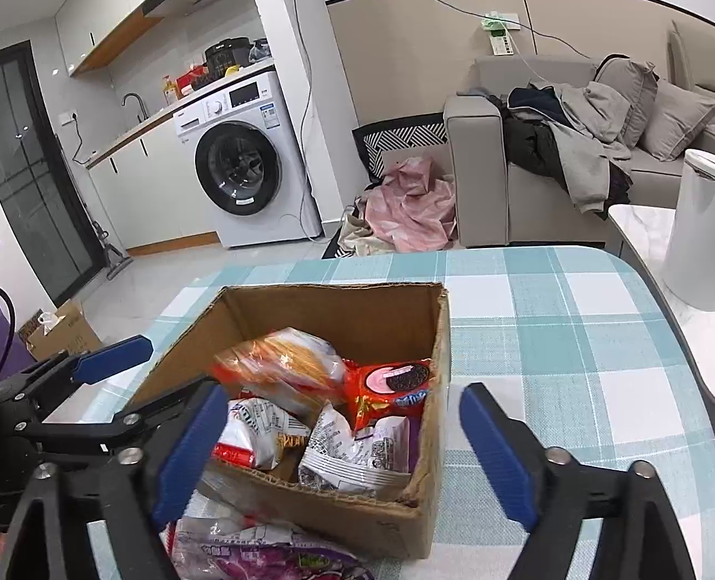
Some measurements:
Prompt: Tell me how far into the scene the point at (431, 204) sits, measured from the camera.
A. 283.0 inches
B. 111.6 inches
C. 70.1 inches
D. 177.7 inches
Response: C.

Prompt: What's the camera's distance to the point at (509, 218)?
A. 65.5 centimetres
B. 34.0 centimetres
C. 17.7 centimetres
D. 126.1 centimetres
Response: D.

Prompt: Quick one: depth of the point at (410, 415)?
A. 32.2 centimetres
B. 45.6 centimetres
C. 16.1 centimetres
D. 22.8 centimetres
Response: D.

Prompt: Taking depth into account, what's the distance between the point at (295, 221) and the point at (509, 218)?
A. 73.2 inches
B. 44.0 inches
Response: B.

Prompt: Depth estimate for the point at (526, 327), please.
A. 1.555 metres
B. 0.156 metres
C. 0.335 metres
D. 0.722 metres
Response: C.

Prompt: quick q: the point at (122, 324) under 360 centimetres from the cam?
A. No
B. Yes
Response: B.

